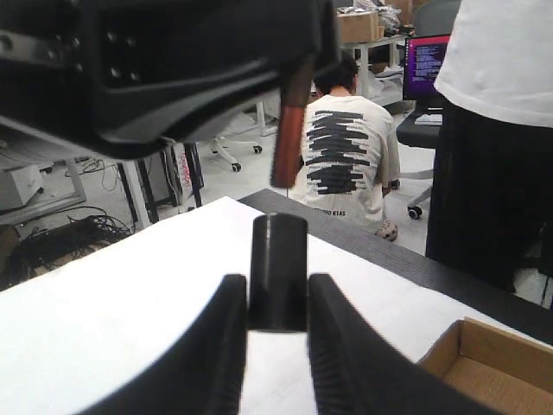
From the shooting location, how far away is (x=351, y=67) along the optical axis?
179.9cm

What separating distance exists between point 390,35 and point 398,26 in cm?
14.1

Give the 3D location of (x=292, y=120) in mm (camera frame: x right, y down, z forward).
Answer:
(5, -20, 128)

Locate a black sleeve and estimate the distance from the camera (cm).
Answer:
[279,258], 11.6 cm

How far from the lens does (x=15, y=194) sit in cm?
264.6

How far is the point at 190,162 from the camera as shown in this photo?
228.1cm

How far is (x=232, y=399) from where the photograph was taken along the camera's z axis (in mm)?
87

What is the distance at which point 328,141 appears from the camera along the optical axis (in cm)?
157.3

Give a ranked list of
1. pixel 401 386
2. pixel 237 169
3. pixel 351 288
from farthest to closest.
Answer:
pixel 237 169, pixel 351 288, pixel 401 386

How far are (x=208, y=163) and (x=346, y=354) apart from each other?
3086 millimetres

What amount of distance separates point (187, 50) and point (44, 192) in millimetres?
3231

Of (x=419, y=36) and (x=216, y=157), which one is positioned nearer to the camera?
(x=419, y=36)

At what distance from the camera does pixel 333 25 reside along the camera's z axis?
13.0 cm

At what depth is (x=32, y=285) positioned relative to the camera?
1.974 ft

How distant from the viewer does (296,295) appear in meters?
0.113

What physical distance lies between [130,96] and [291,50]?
0.051m

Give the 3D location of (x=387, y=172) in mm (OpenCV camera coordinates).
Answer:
(451, -61, 1726)

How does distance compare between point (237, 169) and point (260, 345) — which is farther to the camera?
point (237, 169)
